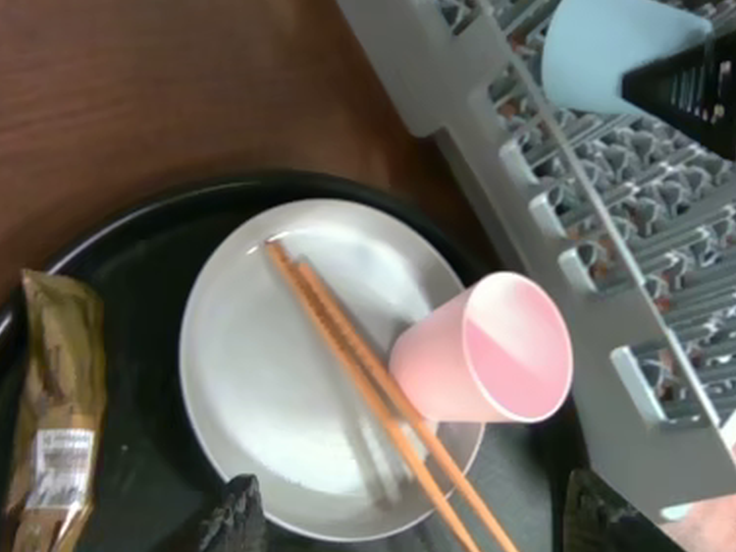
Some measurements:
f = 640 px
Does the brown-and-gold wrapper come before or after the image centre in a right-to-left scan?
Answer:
after
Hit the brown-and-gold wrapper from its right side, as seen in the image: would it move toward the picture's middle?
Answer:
no
